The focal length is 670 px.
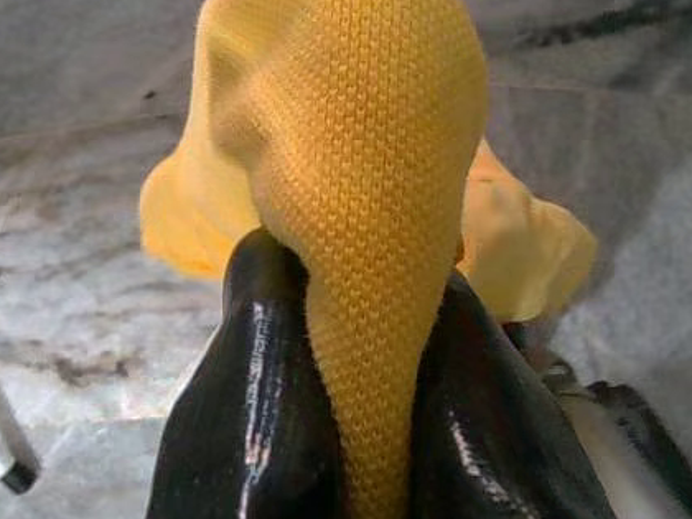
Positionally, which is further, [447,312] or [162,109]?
[162,109]

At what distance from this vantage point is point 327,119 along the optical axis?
0.062m

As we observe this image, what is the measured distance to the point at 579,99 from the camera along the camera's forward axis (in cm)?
62.3

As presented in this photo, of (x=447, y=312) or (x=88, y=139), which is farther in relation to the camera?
(x=88, y=139)

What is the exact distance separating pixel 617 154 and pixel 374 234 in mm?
618

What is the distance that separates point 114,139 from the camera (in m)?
0.673

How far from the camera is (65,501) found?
2.265 feet

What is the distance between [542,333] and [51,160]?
0.526m

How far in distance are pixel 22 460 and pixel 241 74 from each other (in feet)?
2.433

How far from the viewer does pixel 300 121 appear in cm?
6.4

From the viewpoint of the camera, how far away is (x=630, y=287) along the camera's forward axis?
0.619 m

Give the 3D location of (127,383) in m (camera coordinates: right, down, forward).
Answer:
(-0.226, 0.127, 0.677)

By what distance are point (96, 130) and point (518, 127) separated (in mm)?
428

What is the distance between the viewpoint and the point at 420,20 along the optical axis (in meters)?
0.062

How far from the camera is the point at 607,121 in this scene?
620mm

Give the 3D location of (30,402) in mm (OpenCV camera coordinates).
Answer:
(-337, 153, 692)

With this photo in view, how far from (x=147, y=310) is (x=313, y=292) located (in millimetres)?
643

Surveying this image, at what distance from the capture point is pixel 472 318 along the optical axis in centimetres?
6.7

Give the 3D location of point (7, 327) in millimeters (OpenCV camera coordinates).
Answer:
(-365, 73, 693)

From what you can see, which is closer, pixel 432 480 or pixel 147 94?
pixel 432 480
